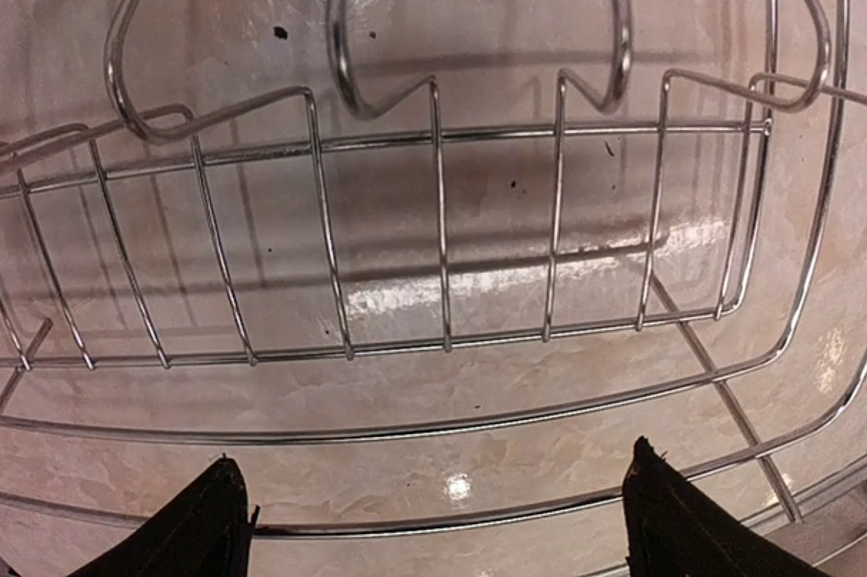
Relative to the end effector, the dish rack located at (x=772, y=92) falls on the right.
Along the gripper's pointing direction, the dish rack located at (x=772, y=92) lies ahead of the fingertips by 0.093 metres.
